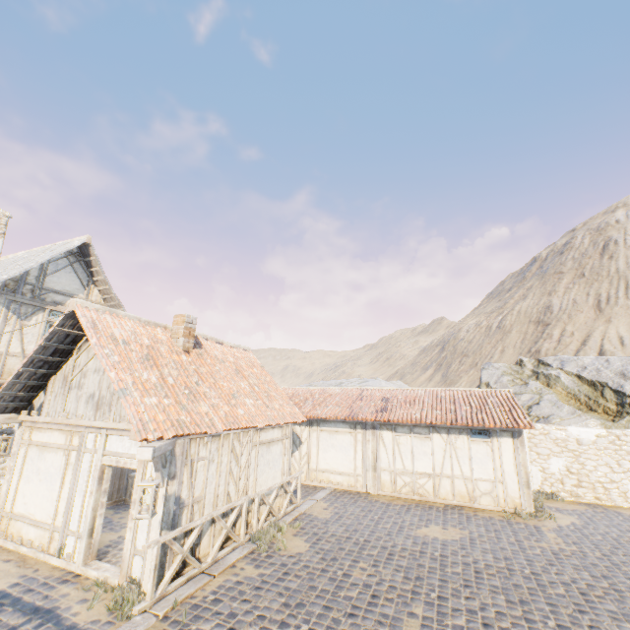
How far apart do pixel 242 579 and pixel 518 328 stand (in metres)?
57.1

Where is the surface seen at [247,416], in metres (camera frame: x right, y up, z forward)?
(-2.06, -3.11, 9.62)

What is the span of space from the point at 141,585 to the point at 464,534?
8.71 meters

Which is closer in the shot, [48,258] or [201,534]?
[201,534]

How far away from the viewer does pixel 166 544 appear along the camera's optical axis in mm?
6461

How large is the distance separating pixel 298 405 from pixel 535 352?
39.8 metres

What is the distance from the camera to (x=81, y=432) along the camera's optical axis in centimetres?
795

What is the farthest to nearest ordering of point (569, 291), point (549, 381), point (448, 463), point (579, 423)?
point (569, 291) > point (549, 381) > point (579, 423) > point (448, 463)

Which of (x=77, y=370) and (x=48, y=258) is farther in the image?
(x=48, y=258)

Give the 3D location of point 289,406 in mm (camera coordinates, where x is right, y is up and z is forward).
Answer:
(-1020, -3701, 12805)

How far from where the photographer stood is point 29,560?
7320 mm

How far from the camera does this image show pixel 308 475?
48.0ft

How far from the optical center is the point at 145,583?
19.9 feet

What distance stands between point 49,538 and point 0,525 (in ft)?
7.04

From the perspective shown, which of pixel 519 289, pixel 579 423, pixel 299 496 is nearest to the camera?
pixel 299 496

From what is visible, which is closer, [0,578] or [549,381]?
[0,578]

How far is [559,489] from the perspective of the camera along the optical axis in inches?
534

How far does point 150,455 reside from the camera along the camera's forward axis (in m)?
5.46

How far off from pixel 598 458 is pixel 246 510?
14.7 m

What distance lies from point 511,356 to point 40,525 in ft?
172

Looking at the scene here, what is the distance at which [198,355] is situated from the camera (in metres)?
10.5

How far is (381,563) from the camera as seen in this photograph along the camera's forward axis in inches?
301

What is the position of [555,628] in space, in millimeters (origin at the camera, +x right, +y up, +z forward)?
(4265, -5556, 5582)
